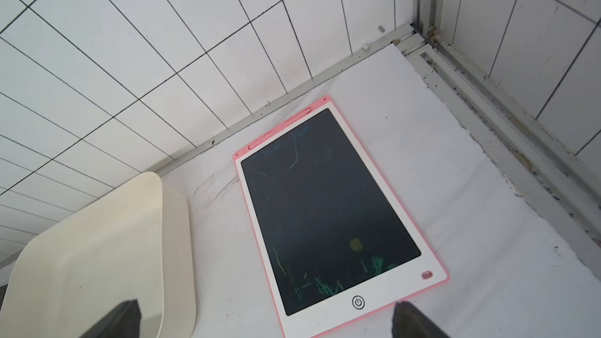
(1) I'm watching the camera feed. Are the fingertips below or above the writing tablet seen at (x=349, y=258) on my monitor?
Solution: The fingertips appear below the writing tablet seen at (x=349, y=258) in the image.
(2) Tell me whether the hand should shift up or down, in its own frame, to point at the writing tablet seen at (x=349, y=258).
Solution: You'd move down.
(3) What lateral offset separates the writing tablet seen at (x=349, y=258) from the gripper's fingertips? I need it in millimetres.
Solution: Close to 98 mm right.
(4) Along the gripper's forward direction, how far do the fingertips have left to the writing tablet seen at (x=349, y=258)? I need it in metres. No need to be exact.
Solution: Roughly 0.17 m ahead of the tips.
